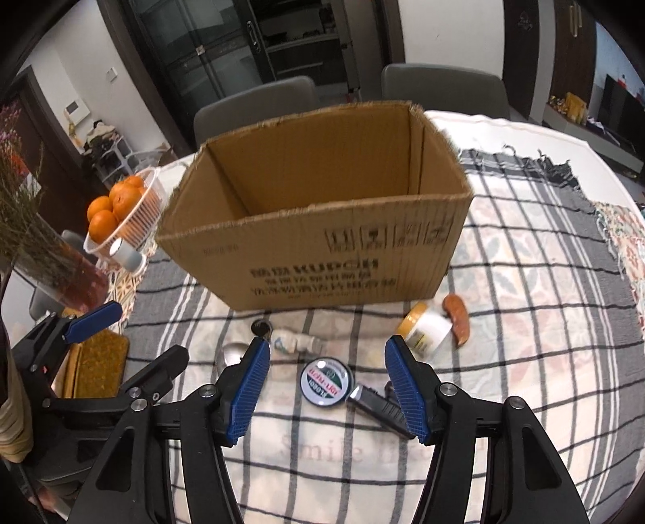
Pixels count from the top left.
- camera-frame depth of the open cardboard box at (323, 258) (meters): 0.179
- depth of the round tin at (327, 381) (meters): 0.212
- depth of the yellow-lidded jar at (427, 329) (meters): 0.198
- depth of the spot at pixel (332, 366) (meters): 0.218
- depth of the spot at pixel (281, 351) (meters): 0.254
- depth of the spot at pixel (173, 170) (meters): 0.566
